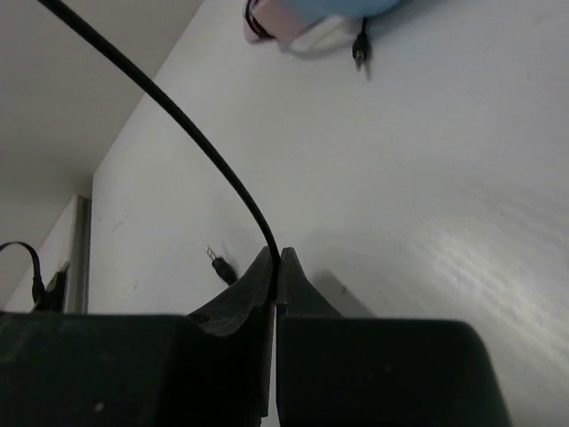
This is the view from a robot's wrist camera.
Question: I'm trying to figure out how much farther back the spot at pixel <174, 44> is than the spot at pixel <540, 30>. Any idea?
[A] 93.5 cm
[B] 43.4 cm
Answer: B

Question: I'm trying to figure out how much farther back the spot at pixel <34, 124> is than the spot at pixel <455, 38>. Any idea?
[A] 38.2 cm
[B] 8.1 cm
[C] 17.6 cm
Answer: A

Question: I'm trying to figure out how much farther back the spot at pixel <487, 35> is than the spot at pixel <514, 261>. Any idea?
[A] 0.4 cm
[B] 1.8 cm
[C] 3.9 cm
[D] 0.8 cm
Answer: C

Question: Is the spot at pixel <500, 269> in excess of 5 cm from the lens?
[A] No
[B] Yes
Answer: B

